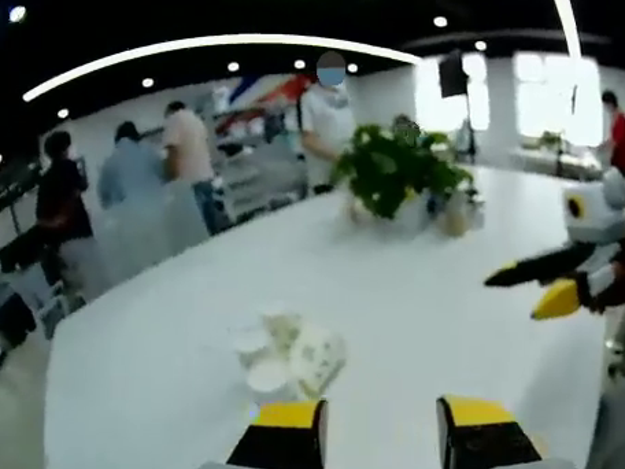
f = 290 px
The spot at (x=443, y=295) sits 50.3 cm from the camera.
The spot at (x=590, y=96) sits 271.3 cm from the camera.
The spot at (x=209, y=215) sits 238.7 cm from the camera.
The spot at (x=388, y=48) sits 449.8 cm from the camera.
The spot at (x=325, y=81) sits 153.2 cm from the camera.
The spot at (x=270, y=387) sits 28.1 cm from the camera.
